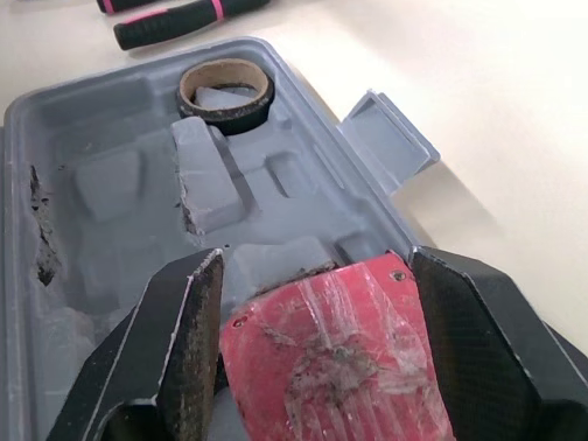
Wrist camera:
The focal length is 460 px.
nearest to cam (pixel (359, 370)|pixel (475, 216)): pixel (359, 370)
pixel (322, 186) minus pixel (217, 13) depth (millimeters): -99
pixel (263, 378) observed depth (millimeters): 117
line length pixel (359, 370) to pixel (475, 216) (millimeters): 86
